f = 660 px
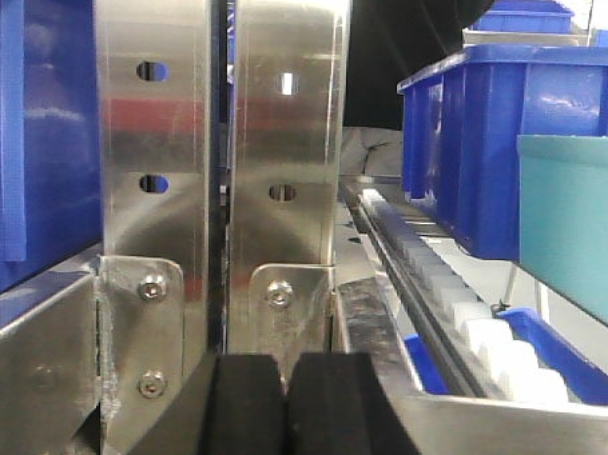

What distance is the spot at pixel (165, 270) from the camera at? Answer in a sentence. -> The depth of the spot at pixel (165, 270) is 29.8 cm.
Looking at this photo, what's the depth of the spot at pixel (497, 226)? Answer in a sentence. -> The image puts the spot at pixel (497, 226) at a depth of 54.8 cm.
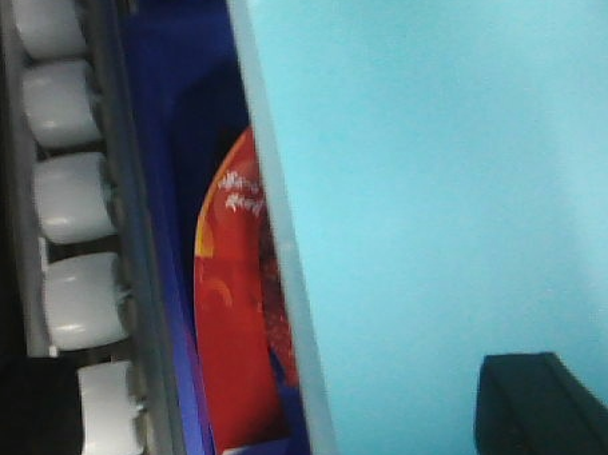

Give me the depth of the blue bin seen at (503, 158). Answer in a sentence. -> The image puts the blue bin seen at (503, 158) at a depth of 23.2 cm.
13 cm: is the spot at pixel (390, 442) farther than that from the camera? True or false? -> true
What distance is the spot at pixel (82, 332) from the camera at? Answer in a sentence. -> Seen from the camera, the spot at pixel (82, 332) lies at a depth of 24.1 cm.
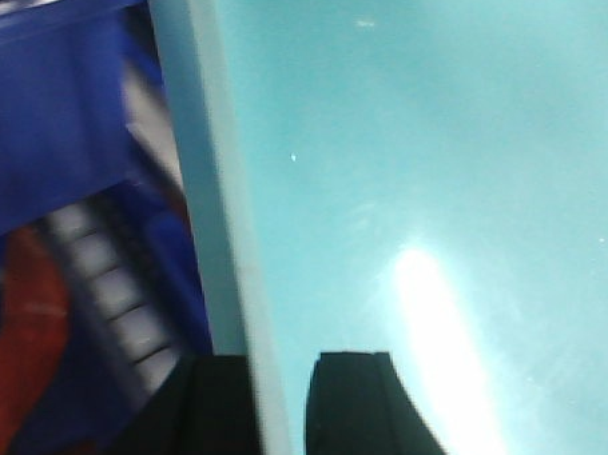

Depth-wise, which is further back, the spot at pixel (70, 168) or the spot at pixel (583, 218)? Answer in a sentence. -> From the camera's viewpoint, the farther of the spot at pixel (70, 168) and the spot at pixel (583, 218) is the spot at pixel (70, 168).
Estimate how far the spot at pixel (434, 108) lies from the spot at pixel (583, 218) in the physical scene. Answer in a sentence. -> The straight-line distance between the spot at pixel (583, 218) and the spot at pixel (434, 108) is 6.4 cm.
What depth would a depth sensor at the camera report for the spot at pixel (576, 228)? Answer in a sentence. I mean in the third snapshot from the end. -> Measured from the camera, the spot at pixel (576, 228) is 43.1 cm away.
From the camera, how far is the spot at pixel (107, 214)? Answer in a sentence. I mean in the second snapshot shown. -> Measured from the camera, the spot at pixel (107, 214) is 25.2 cm away.
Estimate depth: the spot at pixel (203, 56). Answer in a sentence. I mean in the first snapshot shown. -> The estimated depth of the spot at pixel (203, 56) from the camera is 26.7 cm.
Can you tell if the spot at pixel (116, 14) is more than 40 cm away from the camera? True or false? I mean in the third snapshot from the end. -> false
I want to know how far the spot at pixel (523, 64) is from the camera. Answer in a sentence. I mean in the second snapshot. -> The z-distance from the camera to the spot at pixel (523, 64) is 24.0 cm.
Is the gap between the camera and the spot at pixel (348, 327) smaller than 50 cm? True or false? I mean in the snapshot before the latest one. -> true
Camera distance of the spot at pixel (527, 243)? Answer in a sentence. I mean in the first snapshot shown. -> The camera sees the spot at pixel (527, 243) at a depth of 53.6 cm.
